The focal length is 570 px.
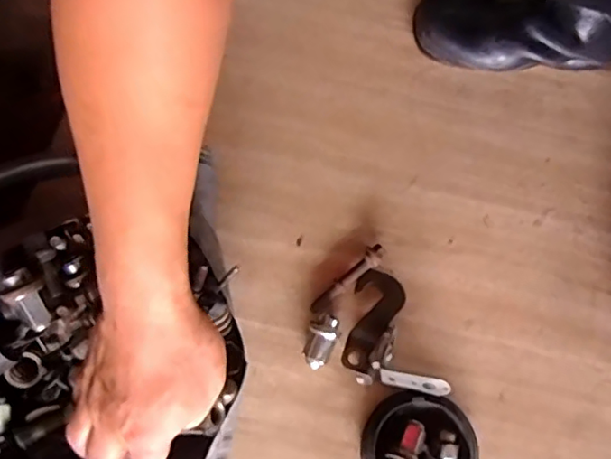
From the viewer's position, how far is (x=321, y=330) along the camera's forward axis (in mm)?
484

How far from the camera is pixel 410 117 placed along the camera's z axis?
22.44 inches

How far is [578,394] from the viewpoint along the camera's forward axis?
49.3 cm

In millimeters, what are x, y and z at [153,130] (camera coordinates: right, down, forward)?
(-77, -50, 295)

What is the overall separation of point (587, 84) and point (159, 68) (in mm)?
479

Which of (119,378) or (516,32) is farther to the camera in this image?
(516,32)

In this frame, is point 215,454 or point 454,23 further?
point 454,23

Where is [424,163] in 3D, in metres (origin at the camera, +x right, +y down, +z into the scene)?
(0.117, -0.065, 0.558)

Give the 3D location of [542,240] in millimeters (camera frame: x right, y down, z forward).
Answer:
(224, 11, 534)

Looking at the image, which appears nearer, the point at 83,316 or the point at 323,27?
the point at 83,316

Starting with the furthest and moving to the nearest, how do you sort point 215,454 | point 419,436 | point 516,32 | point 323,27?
point 323,27 > point 516,32 > point 419,436 > point 215,454

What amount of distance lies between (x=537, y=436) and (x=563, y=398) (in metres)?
0.042

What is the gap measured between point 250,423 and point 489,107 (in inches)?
15.00

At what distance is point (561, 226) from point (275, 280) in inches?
10.84

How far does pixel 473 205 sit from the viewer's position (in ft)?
1.795

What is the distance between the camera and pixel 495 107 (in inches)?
22.76

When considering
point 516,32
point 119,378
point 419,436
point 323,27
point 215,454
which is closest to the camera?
point 119,378

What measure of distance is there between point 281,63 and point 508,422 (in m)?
0.398

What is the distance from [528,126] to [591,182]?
0.272 feet

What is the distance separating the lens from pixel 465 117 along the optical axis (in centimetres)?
57.4

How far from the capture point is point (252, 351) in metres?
0.496

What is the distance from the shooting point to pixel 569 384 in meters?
0.496

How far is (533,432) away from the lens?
48.3 centimetres
